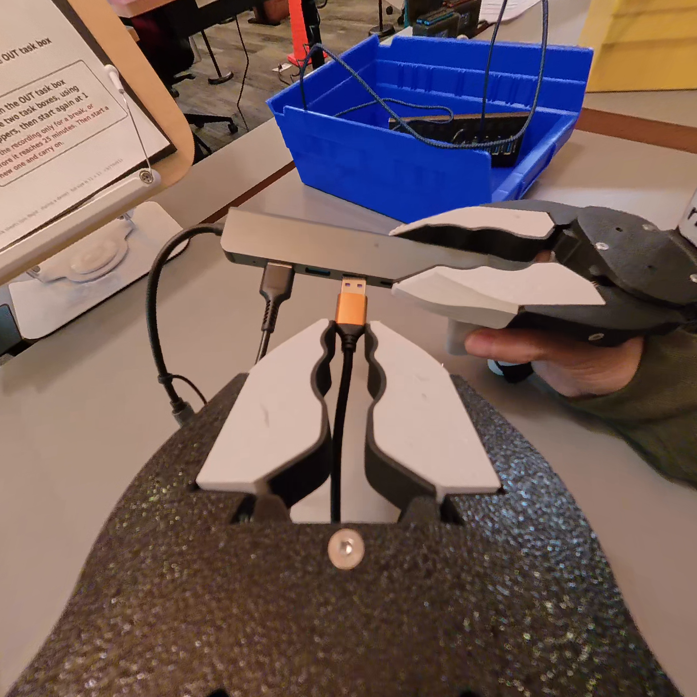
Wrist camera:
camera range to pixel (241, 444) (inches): 2.8
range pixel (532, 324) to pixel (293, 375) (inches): 4.3
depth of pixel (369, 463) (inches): 2.9
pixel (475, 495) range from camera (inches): 2.4
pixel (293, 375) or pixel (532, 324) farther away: pixel (532, 324)
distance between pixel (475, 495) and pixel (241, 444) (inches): 2.1
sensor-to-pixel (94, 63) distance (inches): 10.4
